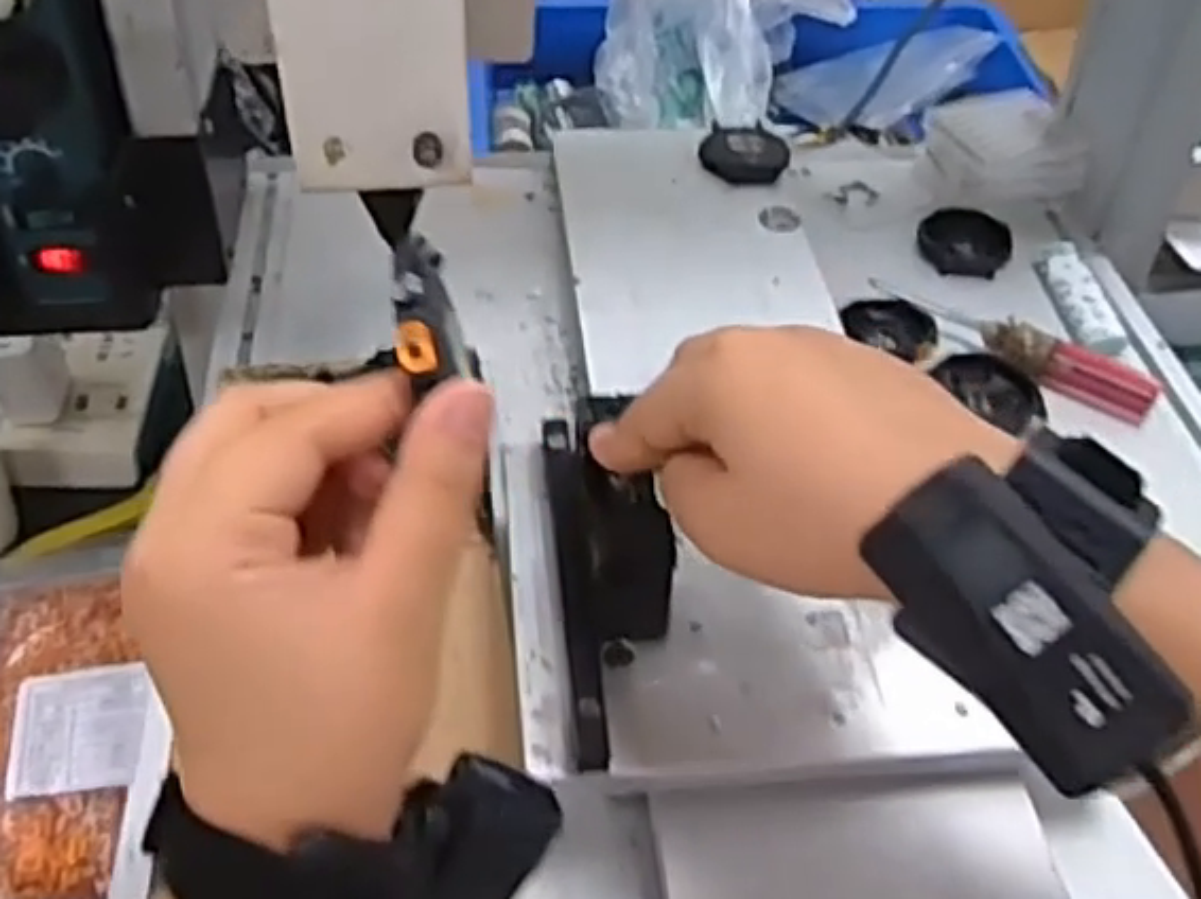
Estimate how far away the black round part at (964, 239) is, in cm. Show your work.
Edges: (916, 241), (1012, 241)
Physical size ~ 5.1 cm
Apparent size = 1012 - 916 = 96 px
Focal length ~ 1260 px
Depth = focal length * physical size / apparent size = 1260 * 5.1 / 96 = 66.9 cm
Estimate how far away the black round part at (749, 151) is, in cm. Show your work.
Edges: (697, 153), (790, 154)
Physical size ~ 5.0 cm
Apparent size = sqrt((790 - 697)**2 + (154 - 153)**2) = 93 px
Depth = focal length * physical size / apparent size = 1260 * 5.0 / 93 = 67.7 cm
